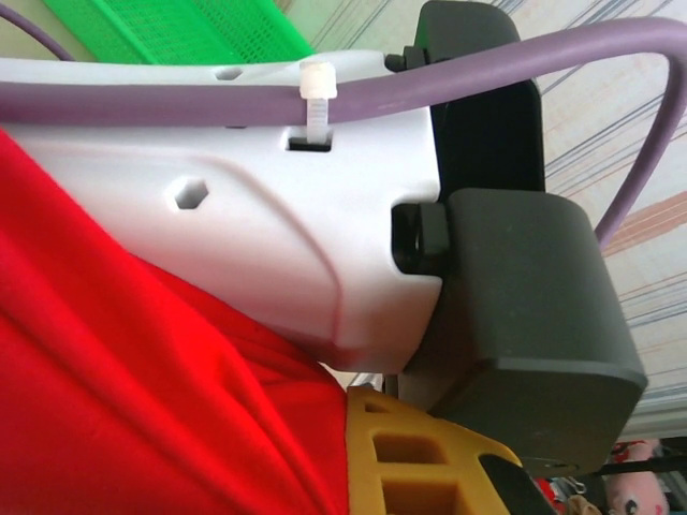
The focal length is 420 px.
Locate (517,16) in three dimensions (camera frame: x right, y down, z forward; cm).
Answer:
(20.1, -26.8, 46.5)

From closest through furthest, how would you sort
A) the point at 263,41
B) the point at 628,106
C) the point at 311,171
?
the point at 311,171 < the point at 628,106 < the point at 263,41

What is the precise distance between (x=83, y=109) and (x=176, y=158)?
1.8 cm

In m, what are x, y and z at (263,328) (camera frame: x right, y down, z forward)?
(-0.014, 0.014, 0.078)

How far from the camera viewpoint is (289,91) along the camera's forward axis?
0.072 m

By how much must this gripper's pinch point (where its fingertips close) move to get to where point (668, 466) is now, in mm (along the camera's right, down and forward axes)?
(521, 301, 565)

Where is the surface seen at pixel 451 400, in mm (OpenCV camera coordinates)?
(17, 23, 65)

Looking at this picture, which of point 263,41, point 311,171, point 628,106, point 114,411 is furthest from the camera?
point 263,41

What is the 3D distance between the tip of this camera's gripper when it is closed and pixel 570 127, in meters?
0.506

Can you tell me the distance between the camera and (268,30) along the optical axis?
1.968ft

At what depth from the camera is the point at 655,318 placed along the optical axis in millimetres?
521

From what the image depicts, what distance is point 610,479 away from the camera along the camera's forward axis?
28.59 inches

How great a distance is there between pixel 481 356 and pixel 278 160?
0.149 feet

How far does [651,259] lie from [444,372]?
55.8cm

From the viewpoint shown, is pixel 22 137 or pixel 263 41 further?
pixel 263 41

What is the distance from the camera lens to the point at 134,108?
0.070 m

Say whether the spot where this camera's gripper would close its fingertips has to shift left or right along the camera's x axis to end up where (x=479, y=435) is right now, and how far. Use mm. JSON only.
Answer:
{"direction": "right", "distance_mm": 23}

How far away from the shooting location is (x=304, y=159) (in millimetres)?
73

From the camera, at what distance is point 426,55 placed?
93 mm

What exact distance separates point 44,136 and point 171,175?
23mm

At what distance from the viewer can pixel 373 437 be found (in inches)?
2.75

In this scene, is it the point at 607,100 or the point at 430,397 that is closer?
the point at 430,397

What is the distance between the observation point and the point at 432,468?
0.197 feet

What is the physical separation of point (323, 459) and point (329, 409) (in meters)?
0.012

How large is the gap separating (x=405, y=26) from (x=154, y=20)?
34.1 cm

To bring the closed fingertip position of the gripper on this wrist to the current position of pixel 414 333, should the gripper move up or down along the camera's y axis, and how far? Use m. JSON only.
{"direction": "up", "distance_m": 0.020}
